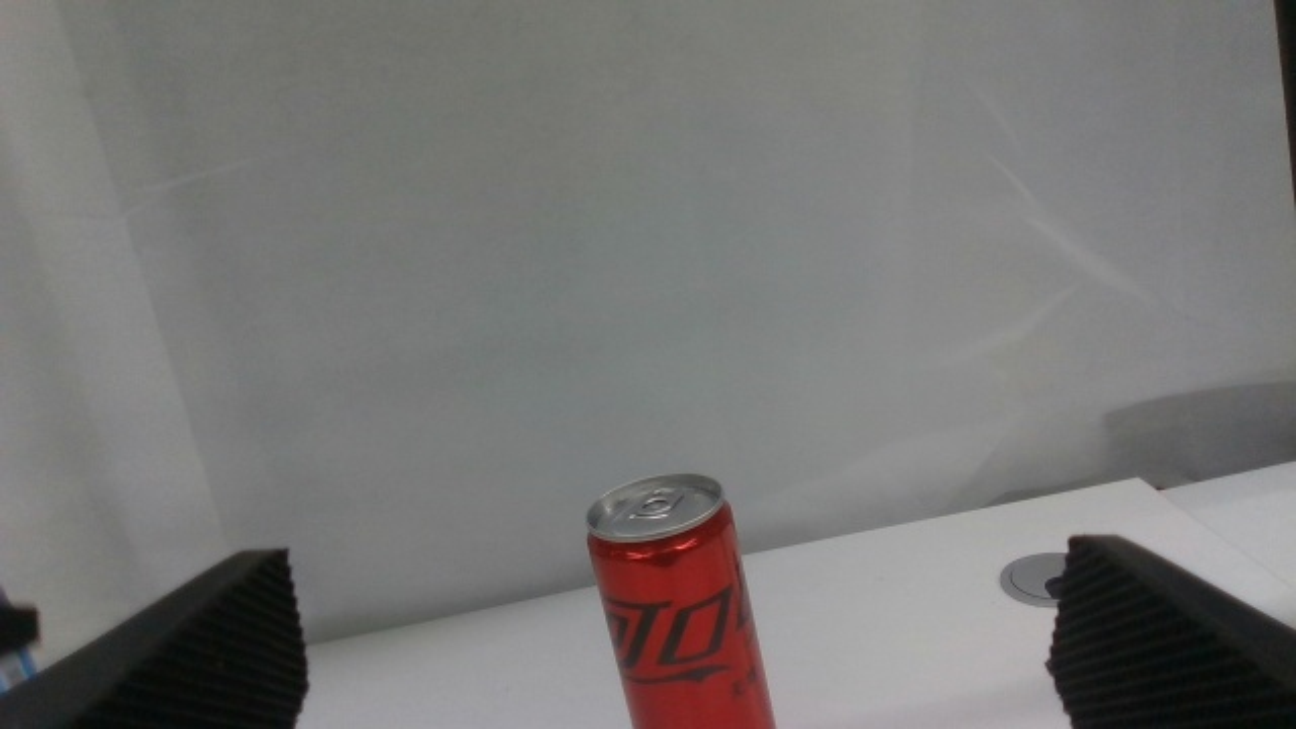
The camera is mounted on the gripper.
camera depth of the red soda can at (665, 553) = 30 centimetres
